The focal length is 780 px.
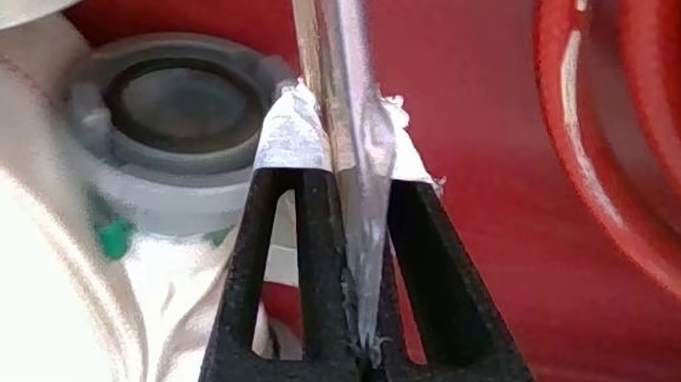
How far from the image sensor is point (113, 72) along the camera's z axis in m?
0.34

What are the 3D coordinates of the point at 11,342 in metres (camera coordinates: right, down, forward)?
(-0.162, 0.075, 0.380)

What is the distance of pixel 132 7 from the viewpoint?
0.38 m

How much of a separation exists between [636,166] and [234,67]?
0.18 meters

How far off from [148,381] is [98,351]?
0.04m

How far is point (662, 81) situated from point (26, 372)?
323 millimetres

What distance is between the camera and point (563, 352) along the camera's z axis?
52.8 centimetres

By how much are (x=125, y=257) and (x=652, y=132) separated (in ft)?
0.75

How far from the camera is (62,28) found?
0.35 metres

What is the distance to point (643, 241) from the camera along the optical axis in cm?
33.1

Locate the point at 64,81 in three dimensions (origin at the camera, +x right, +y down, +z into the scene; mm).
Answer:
(-123, -49, 342)

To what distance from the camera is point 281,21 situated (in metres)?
0.37

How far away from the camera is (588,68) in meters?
0.30

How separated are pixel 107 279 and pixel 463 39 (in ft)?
0.64

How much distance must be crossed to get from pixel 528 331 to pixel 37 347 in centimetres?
30.1

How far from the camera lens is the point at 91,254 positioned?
34.2 cm

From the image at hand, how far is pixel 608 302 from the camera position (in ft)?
1.60

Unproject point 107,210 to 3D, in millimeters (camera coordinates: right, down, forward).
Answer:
(-103, 8, 344)
